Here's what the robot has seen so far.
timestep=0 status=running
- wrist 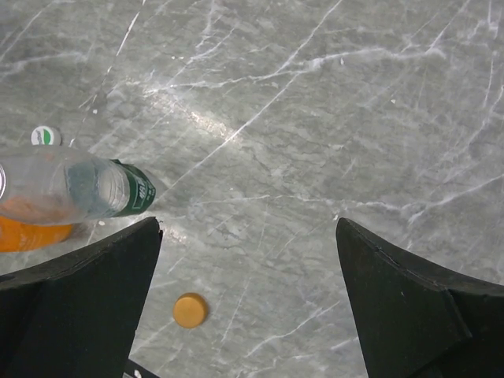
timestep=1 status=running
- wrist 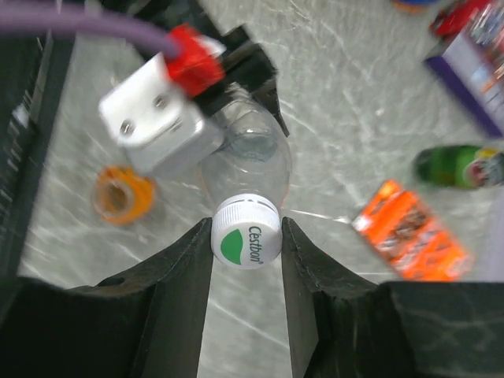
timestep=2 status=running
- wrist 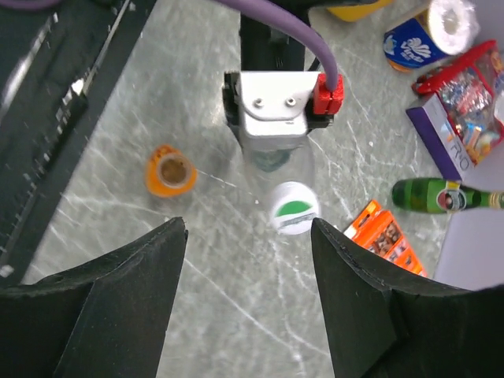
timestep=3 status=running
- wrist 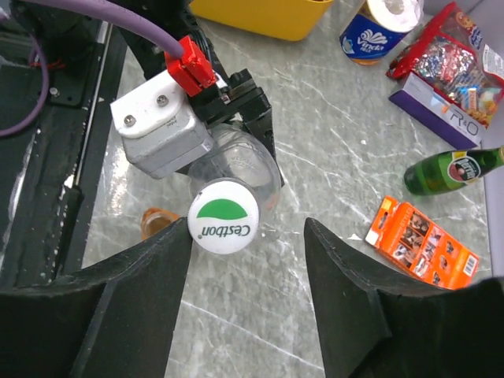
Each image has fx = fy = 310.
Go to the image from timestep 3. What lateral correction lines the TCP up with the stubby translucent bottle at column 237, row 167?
0.7 centimeters left

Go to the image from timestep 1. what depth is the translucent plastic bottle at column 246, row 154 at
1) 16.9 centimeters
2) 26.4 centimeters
1) 16.9 centimeters

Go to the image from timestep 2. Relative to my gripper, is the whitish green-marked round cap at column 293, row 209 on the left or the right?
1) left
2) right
2) right

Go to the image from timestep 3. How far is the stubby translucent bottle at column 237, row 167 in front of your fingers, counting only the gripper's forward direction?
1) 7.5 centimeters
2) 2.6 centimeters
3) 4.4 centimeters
3) 4.4 centimeters

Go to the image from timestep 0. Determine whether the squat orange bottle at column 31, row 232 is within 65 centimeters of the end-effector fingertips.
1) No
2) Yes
2) Yes

